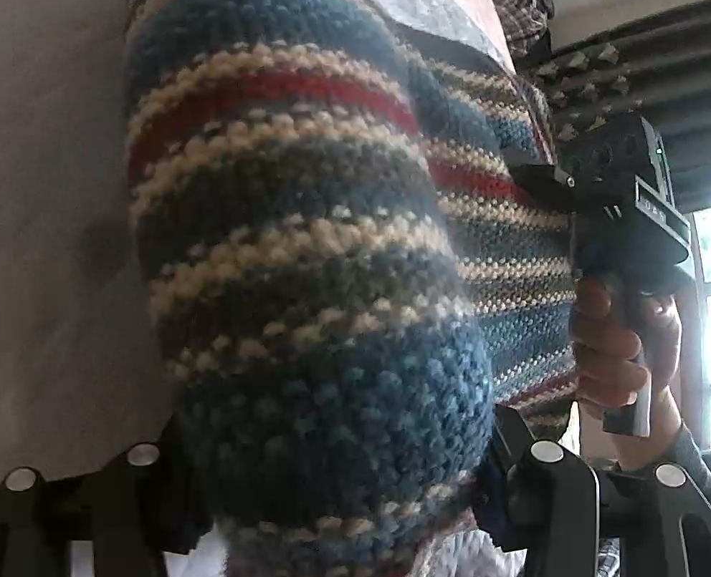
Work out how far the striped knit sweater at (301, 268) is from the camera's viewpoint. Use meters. approx. 0.071 m
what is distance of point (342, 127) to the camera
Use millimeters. approx. 79 mm
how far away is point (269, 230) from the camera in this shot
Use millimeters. approx. 71 mm
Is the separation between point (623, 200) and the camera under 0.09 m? no
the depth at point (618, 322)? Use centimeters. approx. 19.7 cm
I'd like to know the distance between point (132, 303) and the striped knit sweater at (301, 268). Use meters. approx. 0.100 m
